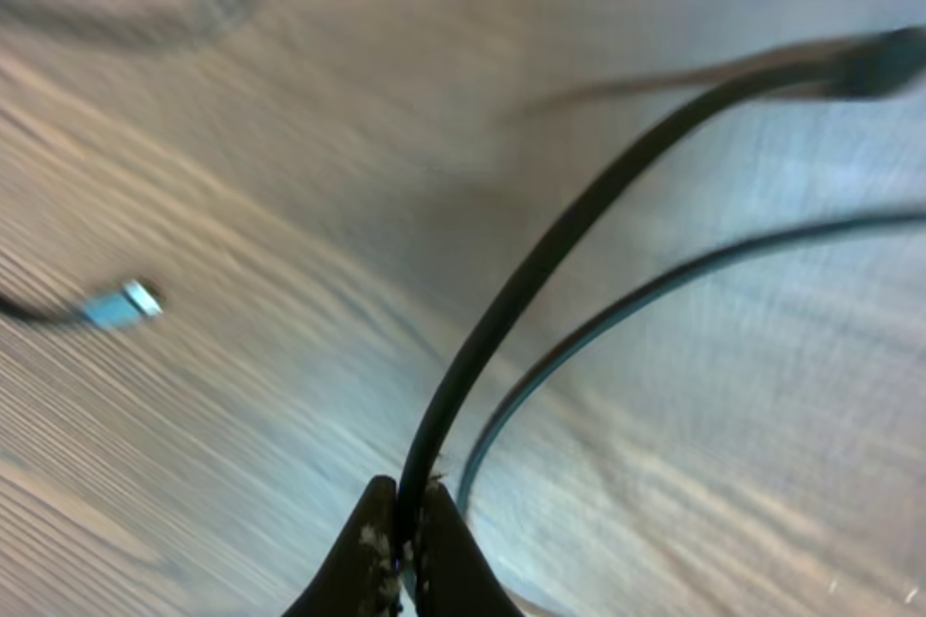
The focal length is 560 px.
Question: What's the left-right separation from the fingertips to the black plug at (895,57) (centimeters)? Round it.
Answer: 11cm to the right

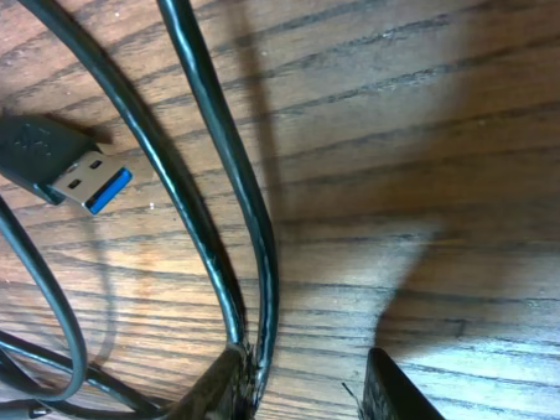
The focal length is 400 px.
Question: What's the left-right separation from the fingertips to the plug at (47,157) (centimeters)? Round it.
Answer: 6cm to the left

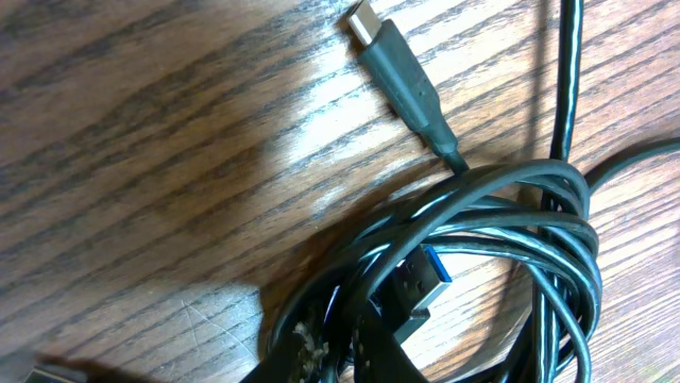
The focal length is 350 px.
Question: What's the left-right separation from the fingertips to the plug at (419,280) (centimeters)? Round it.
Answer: 2cm to the right

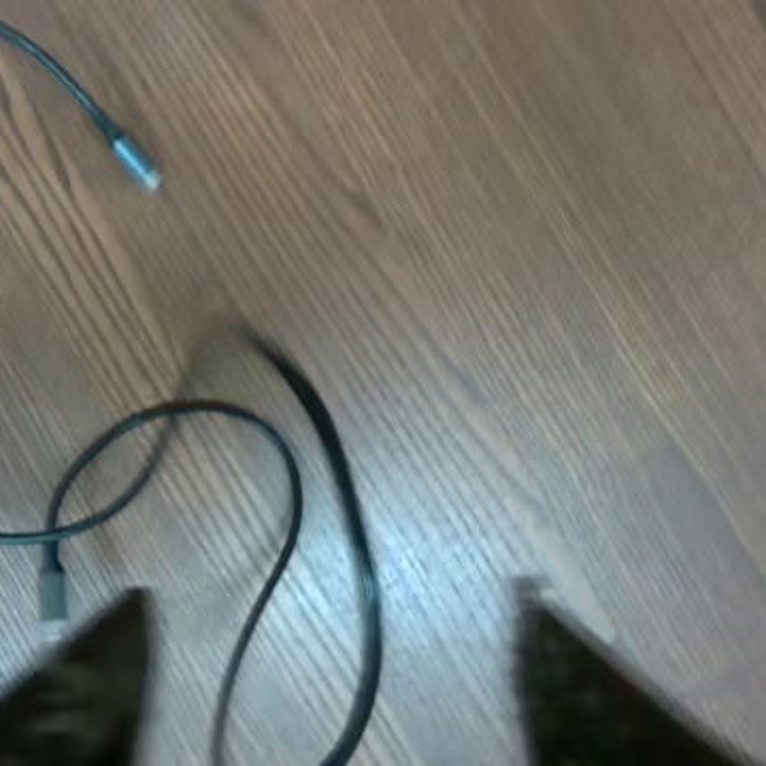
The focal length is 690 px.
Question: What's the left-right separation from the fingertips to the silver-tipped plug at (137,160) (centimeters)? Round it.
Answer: 10cm to the left

